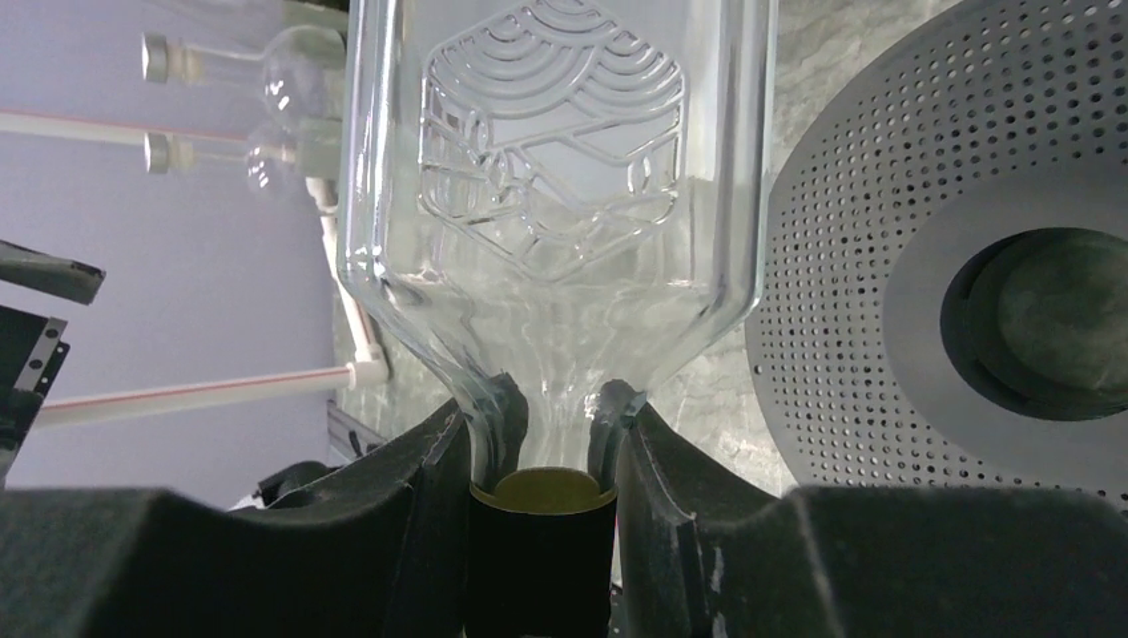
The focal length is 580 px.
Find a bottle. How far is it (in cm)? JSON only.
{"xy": [554, 172], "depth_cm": 8.1}
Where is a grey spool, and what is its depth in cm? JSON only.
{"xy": [961, 153], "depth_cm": 17.5}
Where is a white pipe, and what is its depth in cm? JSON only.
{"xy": [366, 372], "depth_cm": 69.7}
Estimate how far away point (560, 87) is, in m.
0.079
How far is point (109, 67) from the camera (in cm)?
71.9
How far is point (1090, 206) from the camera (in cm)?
15.3
